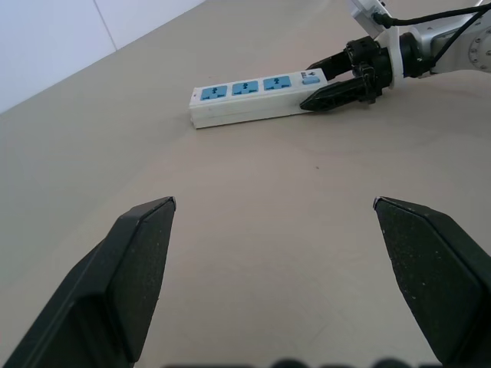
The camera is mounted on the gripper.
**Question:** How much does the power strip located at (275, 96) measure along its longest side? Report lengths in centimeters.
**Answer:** 15.9 cm

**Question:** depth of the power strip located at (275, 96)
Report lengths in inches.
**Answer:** 14.6 in

